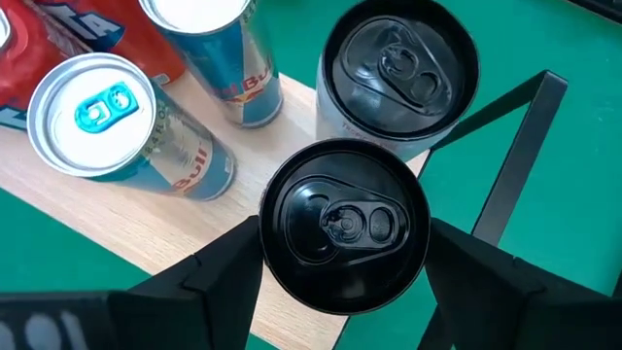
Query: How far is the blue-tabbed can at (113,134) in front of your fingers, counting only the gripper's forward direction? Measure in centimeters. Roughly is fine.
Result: Approx. 3 centimeters.
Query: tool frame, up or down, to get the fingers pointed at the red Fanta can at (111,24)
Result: In the gripper's frame, pointing straight at the red Fanta can at (111,24) requires the gripper to move up.
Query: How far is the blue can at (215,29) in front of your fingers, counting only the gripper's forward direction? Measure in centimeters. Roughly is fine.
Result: Approx. 5 centimeters.
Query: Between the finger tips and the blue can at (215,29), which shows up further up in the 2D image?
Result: The blue can at (215,29) is further up in the 2D image.
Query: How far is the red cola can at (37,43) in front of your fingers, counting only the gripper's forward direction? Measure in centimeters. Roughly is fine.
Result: Approx. 7 centimeters.
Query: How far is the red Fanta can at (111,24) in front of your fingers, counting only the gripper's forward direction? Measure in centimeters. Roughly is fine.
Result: Approx. 11 centimeters.
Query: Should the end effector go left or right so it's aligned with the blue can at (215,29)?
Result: Going by the photo, left.
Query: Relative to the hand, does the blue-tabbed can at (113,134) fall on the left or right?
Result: The answer is left.
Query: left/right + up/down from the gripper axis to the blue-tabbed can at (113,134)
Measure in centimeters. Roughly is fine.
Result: The gripper should go 9 centimeters to the left and 3 centimeters up.
